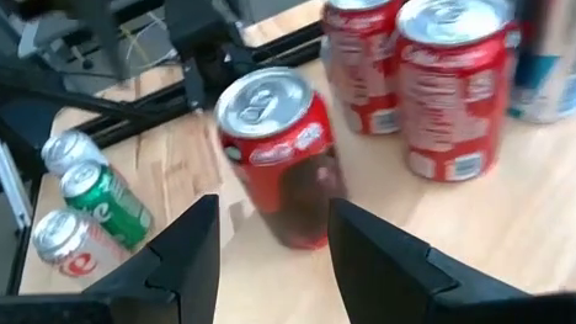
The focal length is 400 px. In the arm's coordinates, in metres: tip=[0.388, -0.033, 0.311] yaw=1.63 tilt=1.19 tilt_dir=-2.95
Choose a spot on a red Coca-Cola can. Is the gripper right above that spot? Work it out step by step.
Red Coca-Cola can: pixel (270, 110)
Going straight down, the gripper lands: below the picture
Error right in the picture ≈ -0.014 m
Error up in the picture ≈ 0.106 m
Picture right, in the arm's axes = (cos(yaw), sin(yaw)) = (cos(1.63), sin(1.63)) = (-0.059, 0.998)
Picture up, in the arm's axes = (-sin(yaw), cos(yaw)) = (-0.998, -0.059)
Move = error right * picture right + error up * picture up = -0.014 * (-0.059, 0.998) + 0.106 * (-0.998, -0.059) = (-0.105, -0.020) m
Target = tip + move = (0.388, -0.033) + (-0.105, -0.020) = (0.283, -0.053) m
Distance to move = sqrt((-0.105)^2 + (-0.020)^2) = 0.107 m
Lined up (within 0.02 m)? 0.107 >= 0.02, so no
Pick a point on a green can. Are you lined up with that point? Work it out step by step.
Green can: pixel (95, 191)
Going straight down, the gripper lands: below the picture
Error right in the picture ≈ -0.262 m
Error up in the picture ≈ 0.227 m
Picture right, in the arm's axes = (cos(yaw), sin(yaw)) = (cos(1.63), sin(1.63)) = (-0.059, 0.998)
Picture up, in the arm's axes = (-sin(yaw), cos(yaw)) = (-0.998, -0.059)
Move = error right * picture right + error up * picture up = -0.262 * (-0.059, 0.998) + 0.227 * (-0.998, -0.059) = (-0.211, -0.275) m
Target = tip + move = (0.388, -0.033) + (-0.211, -0.275) = (0.177, -0.308) m
Distance to move = sqrt((-0.211)^2 + (-0.275)^2) = 0.347 m
Lined up (within 0.02 m)? 0.347 >= 0.02, so no
